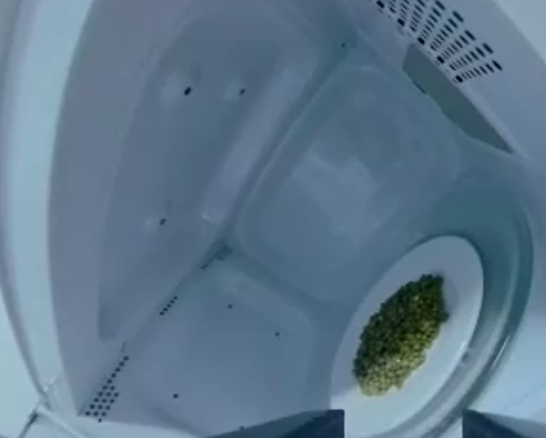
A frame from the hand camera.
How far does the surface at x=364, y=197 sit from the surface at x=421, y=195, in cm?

Approx. 6.0 cm

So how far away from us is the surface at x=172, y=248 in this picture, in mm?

Approx. 277 mm

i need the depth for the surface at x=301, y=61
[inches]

Approx. 9.2 in

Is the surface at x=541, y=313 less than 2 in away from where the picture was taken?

No

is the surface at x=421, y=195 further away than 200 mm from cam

Yes

